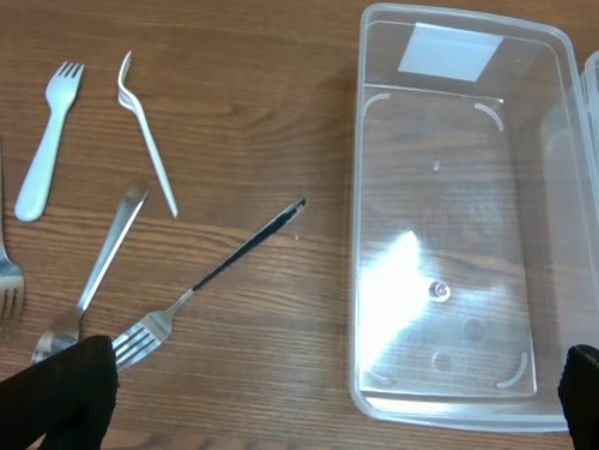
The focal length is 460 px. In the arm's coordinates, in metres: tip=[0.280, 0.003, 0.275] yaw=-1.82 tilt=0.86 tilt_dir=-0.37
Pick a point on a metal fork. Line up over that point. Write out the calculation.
Metal fork: at (144, 337)
Spot straight below the gripper: (286, 378)
Offset right in the picture ≈ -0.110 m
Offset up in the picture ≈ 0.027 m
Picture right, in the arm's axes = (cos(yaw), sin(yaw)) = (cos(-1.82), sin(-1.82)) = (-0.247, -0.969)
Picture up, in the arm's axes = (-sin(yaw), cos(yaw)) = (0.969, -0.247)
Move = offset right * picture right + offset up * picture up = -0.110 * (-0.247, -0.969) + 0.027 * (0.969, -0.247) = (0.053, 0.100) m
Target = tip + move = (0.280, 0.003) + (0.053, 0.100) = (0.333, 0.103) m
Distance to move = sqrt(0.053^2 + 0.100^2) = 0.113 m
Lined up already (within 0.02 m)? 0.113 >= 0.02, so no
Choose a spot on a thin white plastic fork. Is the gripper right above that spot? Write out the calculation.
Thin white plastic fork: at (128, 99)
Spot straight below the gripper: (286, 378)
Offset right in the picture ≈ -0.157 m
Offset up in the picture ≈ 0.238 m
Picture right, in the arm's axes = (cos(yaw), sin(yaw)) = (cos(-1.82), sin(-1.82)) = (-0.247, -0.969)
Picture up, in the arm's axes = (-sin(yaw), cos(yaw)) = (0.969, -0.247)
Move = offset right * picture right + offset up * picture up = -0.157 * (-0.247, -0.969) + 0.238 * (0.969, -0.247) = (0.269, 0.093) m
Target = tip + move = (0.280, 0.003) + (0.269, 0.093) = (0.549, 0.096) m
Distance to move = sqrt(0.269^2 + 0.093^2) = 0.285 m
Lined up (within 0.02 m)? 0.285 >= 0.02, so no
